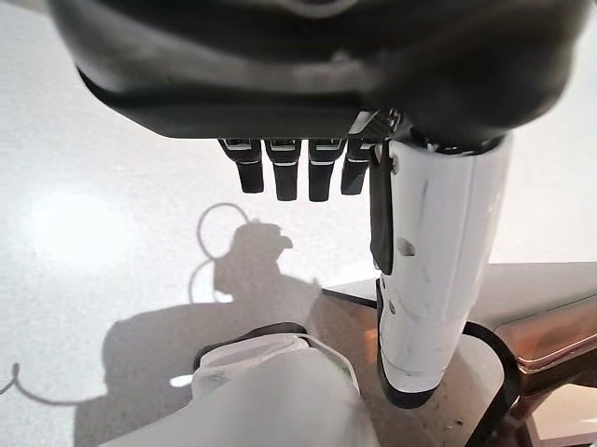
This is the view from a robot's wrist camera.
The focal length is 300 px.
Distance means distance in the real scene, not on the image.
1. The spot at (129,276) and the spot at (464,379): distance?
60.2 cm
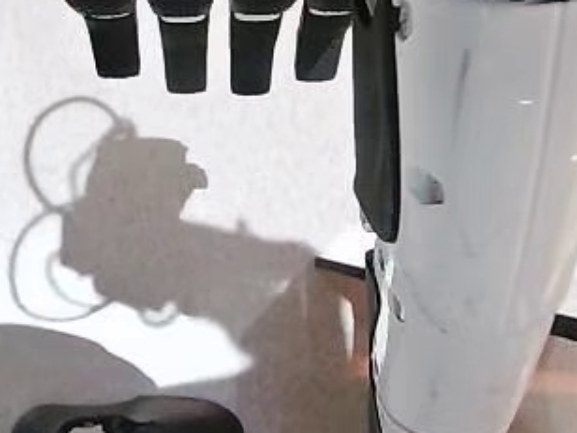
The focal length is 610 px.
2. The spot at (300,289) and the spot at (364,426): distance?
12.4 cm
